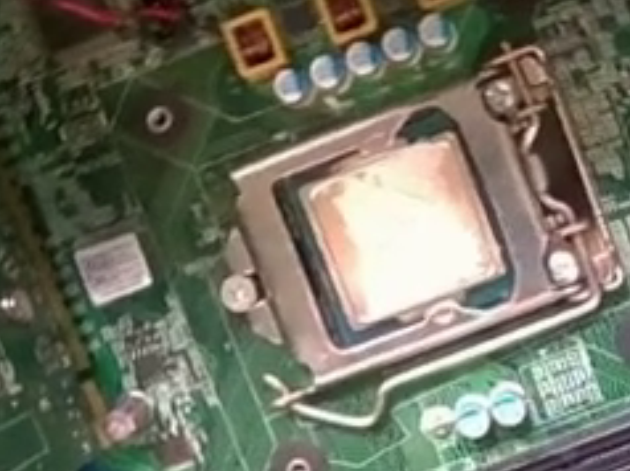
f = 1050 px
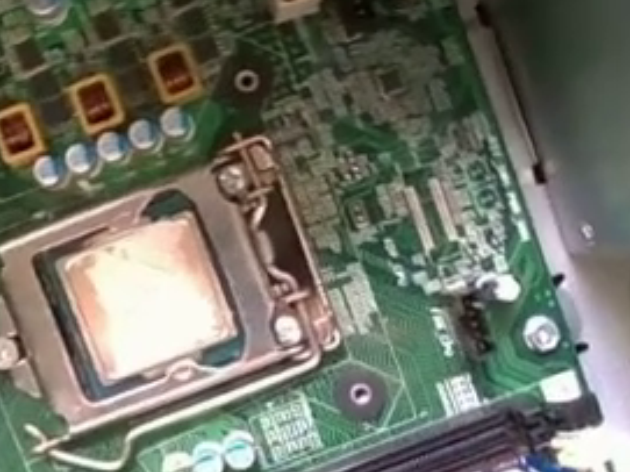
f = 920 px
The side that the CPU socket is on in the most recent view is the left.
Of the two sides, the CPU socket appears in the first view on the right.
